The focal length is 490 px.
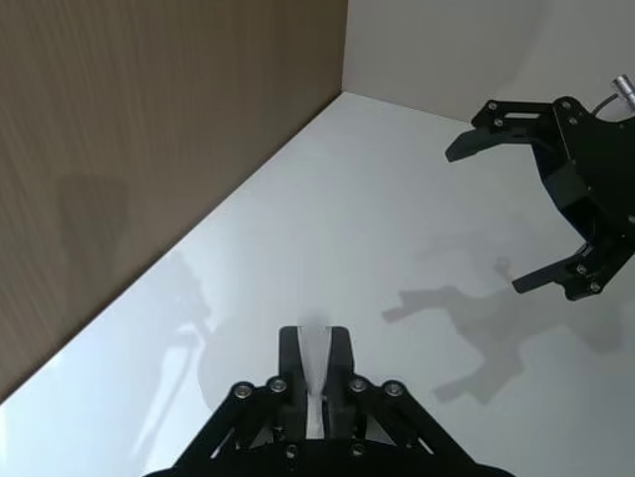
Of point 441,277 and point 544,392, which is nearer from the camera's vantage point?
point 544,392

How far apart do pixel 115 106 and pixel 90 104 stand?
0.086 feet

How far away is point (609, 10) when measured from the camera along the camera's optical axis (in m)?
0.590

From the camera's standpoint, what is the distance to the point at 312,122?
73.9 cm

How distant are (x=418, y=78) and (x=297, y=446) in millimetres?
703

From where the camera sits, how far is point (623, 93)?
0.985 feet

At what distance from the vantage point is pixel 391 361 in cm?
42.4

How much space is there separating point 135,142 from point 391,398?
0.346 meters

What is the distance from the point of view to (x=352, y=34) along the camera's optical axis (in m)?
0.752

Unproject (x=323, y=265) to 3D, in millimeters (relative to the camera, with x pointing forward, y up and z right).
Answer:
(510, -28, 6)

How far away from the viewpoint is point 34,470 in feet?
1.099

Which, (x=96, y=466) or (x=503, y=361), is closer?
(x=96, y=466)

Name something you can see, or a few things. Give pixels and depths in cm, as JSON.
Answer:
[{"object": "straw", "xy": [316, 373], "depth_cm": 16.1}]

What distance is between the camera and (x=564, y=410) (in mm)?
403

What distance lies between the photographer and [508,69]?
0.684 metres

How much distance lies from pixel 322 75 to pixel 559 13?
12.47 inches

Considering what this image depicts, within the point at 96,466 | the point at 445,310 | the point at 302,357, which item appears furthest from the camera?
the point at 445,310

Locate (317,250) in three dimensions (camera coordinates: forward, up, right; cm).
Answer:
(52.6, -1.3, -0.1)
